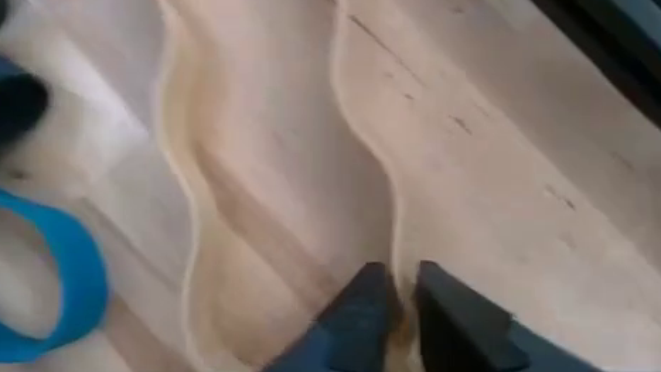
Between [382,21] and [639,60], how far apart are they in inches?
2.43

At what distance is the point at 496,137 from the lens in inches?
4.46

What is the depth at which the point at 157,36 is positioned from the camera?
12.7 centimetres

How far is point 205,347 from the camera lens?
11.6cm

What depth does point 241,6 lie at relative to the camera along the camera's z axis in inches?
4.92

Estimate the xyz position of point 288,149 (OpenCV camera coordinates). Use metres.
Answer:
(-0.011, -0.009, 0.119)

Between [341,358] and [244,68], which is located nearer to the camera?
[341,358]

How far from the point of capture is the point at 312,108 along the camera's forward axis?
12.0 centimetres

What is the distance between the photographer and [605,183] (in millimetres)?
109

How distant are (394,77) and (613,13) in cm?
5.2

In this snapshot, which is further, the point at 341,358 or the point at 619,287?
the point at 619,287

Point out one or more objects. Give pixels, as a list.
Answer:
- thin tan band (367, 132)

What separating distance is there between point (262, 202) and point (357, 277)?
0.037 m

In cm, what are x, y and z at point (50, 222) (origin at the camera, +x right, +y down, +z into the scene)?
(-6.6, 0.9, 11.2)

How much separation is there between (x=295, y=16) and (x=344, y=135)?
3.4cm

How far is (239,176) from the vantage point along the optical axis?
12.0 cm

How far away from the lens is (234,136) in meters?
0.121
